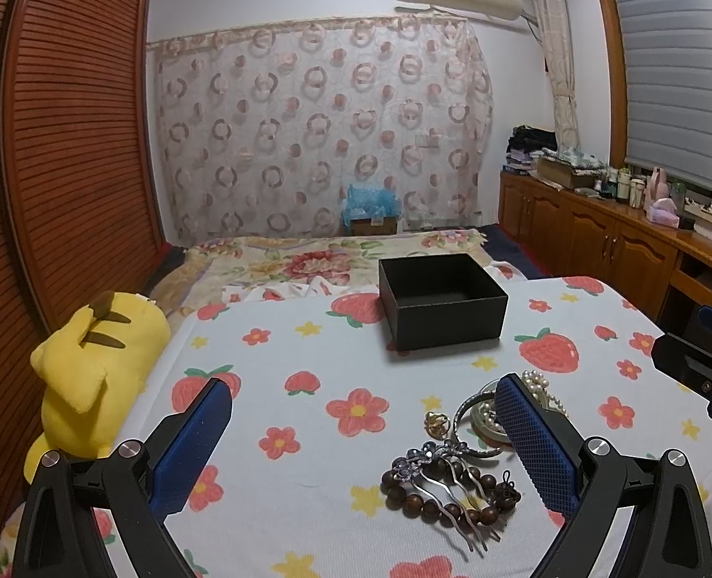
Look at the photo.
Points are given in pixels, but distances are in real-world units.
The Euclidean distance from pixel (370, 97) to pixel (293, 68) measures 0.55 meters.
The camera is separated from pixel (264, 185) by 2.06 meters.
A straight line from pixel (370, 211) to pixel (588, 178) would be 1.39 meters long.
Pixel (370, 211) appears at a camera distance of 2.09 meters.
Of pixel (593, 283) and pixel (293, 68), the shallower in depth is pixel (593, 283).
